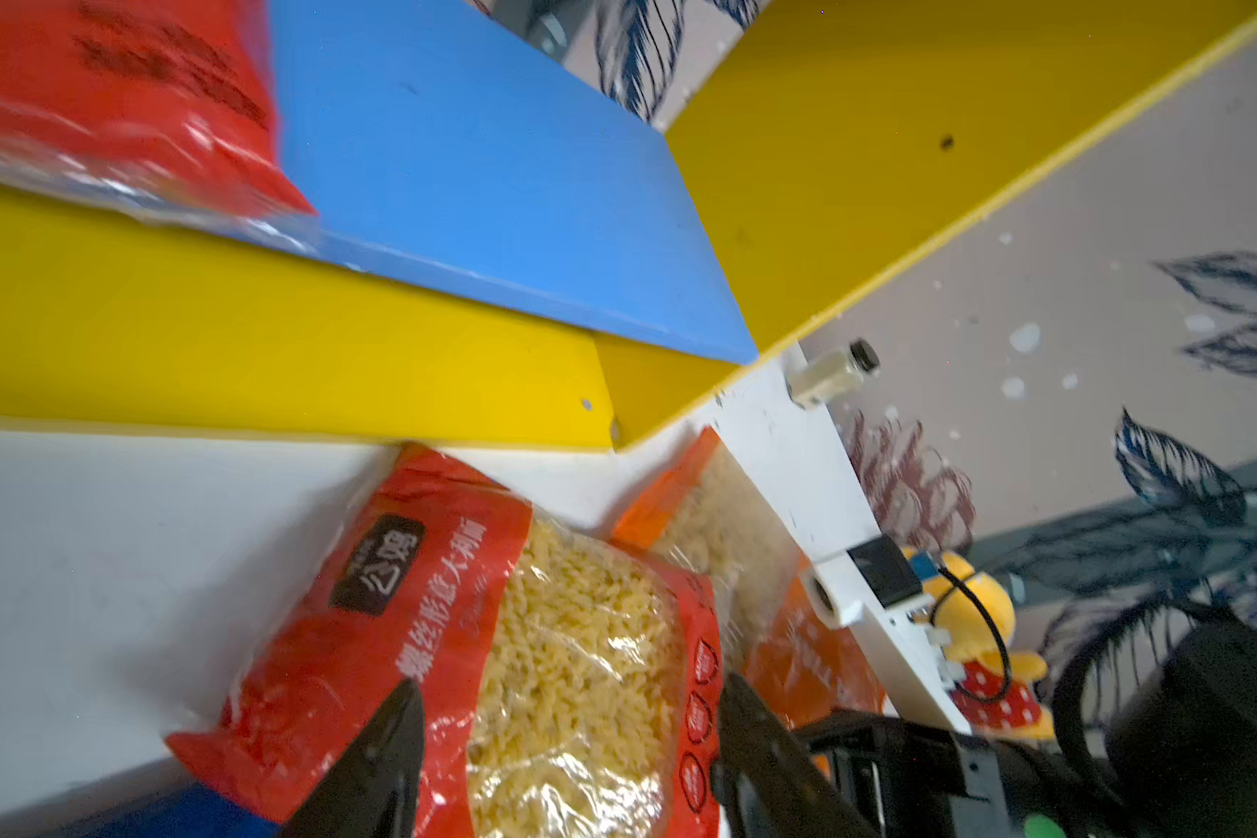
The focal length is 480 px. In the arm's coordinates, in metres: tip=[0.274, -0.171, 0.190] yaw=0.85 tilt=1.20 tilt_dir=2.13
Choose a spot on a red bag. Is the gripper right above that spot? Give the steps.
Red bag: pixel (115, 100)
Where the gripper would land: (328, 751)
Offset right in the image ≈ -0.109 m
Offset up in the image ≈ 0.085 m
Image right, in the arm's axes = (cos(yaw), sin(yaw)) = (cos(0.85), sin(0.85)) = (0.660, 0.751)
Image up, in the arm's axes = (-sin(yaw), cos(yaw)) = (-0.751, 0.660)
Move = offset right · image right + offset up · image up = -0.109 · (0.660, 0.751) + 0.085 · (-0.751, 0.660) = (-0.136, -0.026) m
Target = tip + move = (0.274, -0.171) + (-0.136, -0.026) = (0.138, -0.197) m
Distance to move = √((-0.136)² + (-0.026)²) = 0.138 m
Lined up (within 0.02 m)? 0.138 ≥ 0.02, so no
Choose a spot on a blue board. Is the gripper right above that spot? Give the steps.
Blue board: pixel (487, 186)
Where the gripper would land: (328, 751)
Offset right in the image ≈ -0.024 m (measured parallel to the ground, though from here the point appears right of the landing spot)
Offset up in the image ≈ 0.188 m
Image right, in the arm's axes = (cos(yaw), sin(yaw)) = (cos(0.85), sin(0.85)) = (0.660, 0.751)
Image up, in the arm's axes = (-sin(yaw), cos(yaw)) = (-0.751, 0.660)
Move = offset right · image right + offset up · image up = -0.024 · (0.660, 0.751) + 0.188 · (-0.751, 0.660) = (-0.157, 0.106) m
Target = tip + move = (0.274, -0.171) + (-0.157, 0.106) = (0.117, -0.065) m
Distance to move = √((-0.157)² + 0.106²) = 0.189 m
Lined up (within 0.02 m)? 0.189 ≥ 0.02, so no
